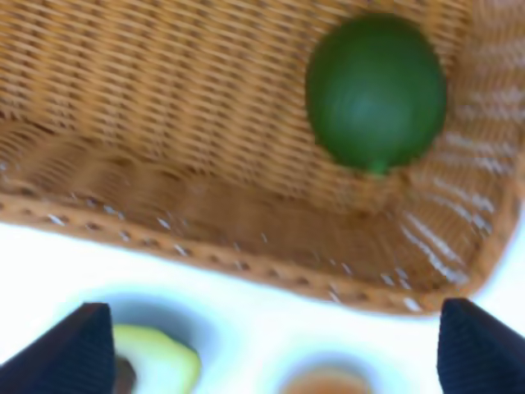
Estimate how much forward motion is left before the fingertips draw level with the green fruit at (376, 81). Measure in cm. Digits only.
Answer: 11.0
how much do we translate the arm in the plane at right angles to the fingers to target the green fruit at (376, 81)
Measure in cm.
Answer: 4.7 to the right; 3.8 up
